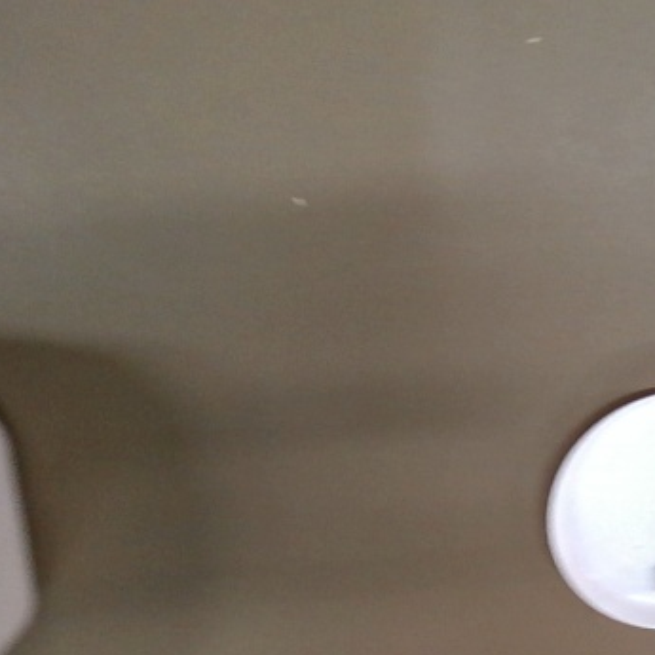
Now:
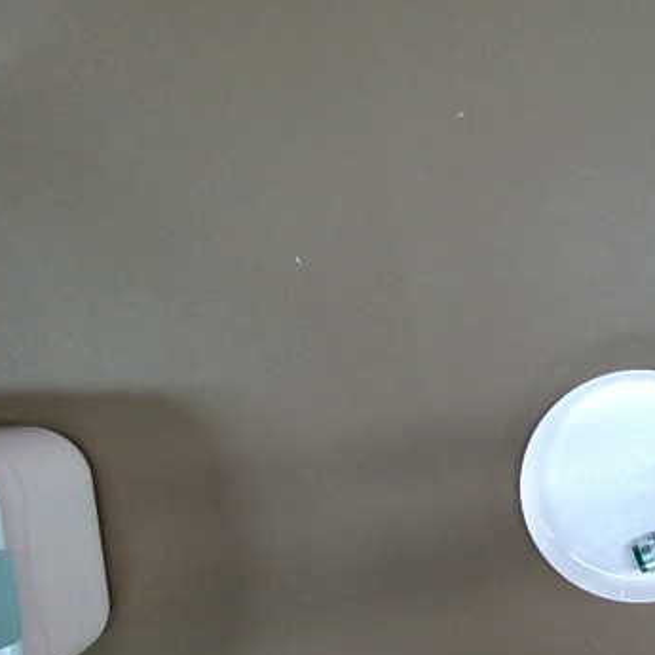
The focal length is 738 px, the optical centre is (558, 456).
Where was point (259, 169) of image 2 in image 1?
[249, 69]
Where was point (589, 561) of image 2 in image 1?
[612, 581]
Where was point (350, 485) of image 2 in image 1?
[344, 477]
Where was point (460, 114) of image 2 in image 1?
[531, 39]
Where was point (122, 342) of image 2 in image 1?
[48, 276]
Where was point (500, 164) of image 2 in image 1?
[573, 113]
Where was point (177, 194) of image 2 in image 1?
[129, 85]
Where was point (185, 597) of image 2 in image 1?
[130, 584]
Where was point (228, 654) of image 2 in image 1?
[183, 647]
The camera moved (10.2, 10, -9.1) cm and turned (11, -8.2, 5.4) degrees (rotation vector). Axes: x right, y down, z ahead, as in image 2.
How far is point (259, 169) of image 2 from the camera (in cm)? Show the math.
Match in image 1: (249, 69)
Lens distortion: small
Corrected for the turn = (249, 69) rotated by (-11, 8.2, -5.4) degrees = (360, 270)
Shift in x = 360 − 259 = 101 px
Pixels from centre = 360 − 558 = -198 px
Depth = (focal length × move right − pixels from centre × move ahead) ÷ shift = (738 × 10.2 − (-198) × (-9.1)) ÷ 101 = (7527.6 − 1801.8) ÷ 101 = 5725.8 ÷ 101 = 56.7 cm
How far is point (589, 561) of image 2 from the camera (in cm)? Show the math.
Match in image 1: (612, 581)
Lens distortion: small
Corrected for the turn = (612, 581) rotated by (-11, 8.2, -5.4) degrees = (746, 727)
Shift in y = 727 − 561 = 166 px
Pixels from centre = 727 − 456 = 271 px
Depth = (focal length × move down − pixels from centre × move ahead) ÷ shift = (738 × 10 − 271 × (-9.1)) ÷ 166 = (7380 − (-2466.1)) ÷ 166 = 9846.1 ÷ 166 = 59.3 cm
